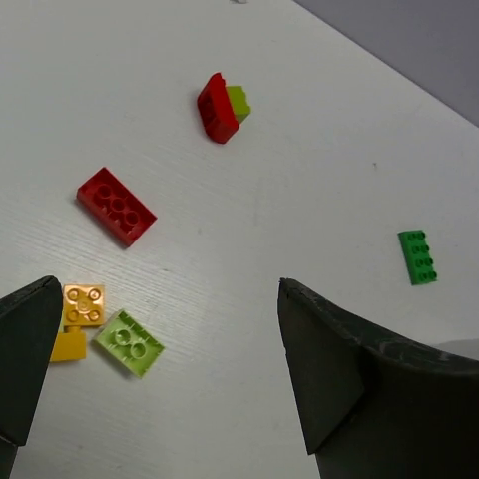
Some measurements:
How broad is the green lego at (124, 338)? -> About 3.1 cm, judging by the image.
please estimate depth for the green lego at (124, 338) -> 31.4 cm.
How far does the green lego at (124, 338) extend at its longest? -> Maybe 4.8 cm.
